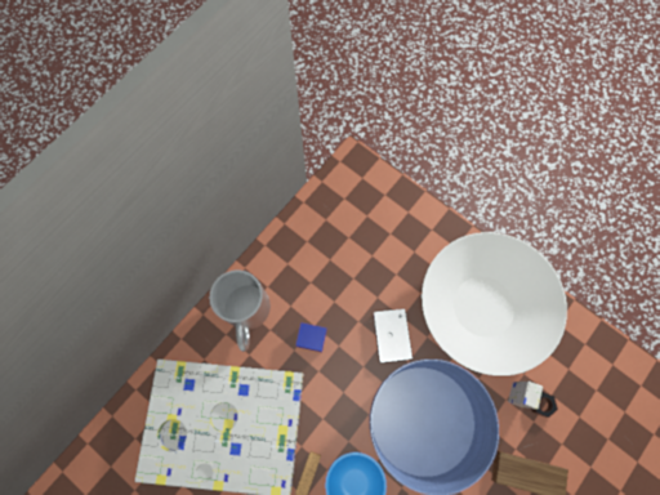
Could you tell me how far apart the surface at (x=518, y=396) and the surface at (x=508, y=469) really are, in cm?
10.2 cm

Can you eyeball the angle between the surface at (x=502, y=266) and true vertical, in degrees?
52 deg

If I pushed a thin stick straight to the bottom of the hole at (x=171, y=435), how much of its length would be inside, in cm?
2.0 cm

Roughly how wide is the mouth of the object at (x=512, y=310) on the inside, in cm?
20.8 cm

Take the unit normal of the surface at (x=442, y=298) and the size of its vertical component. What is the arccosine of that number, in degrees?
38 deg

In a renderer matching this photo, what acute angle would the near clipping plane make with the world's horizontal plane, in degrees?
16 deg

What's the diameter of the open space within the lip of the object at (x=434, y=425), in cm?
16.4 cm

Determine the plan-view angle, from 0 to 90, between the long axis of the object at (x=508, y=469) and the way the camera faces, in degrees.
77 deg

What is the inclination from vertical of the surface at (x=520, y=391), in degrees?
1 deg

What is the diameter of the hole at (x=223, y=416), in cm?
4.0 cm

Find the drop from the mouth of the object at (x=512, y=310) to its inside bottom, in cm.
4.9 cm

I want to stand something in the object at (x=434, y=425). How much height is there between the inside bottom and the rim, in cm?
8.3 cm

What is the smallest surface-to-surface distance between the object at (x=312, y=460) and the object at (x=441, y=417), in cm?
7.7 cm

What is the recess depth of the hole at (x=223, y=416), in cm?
1.0 cm

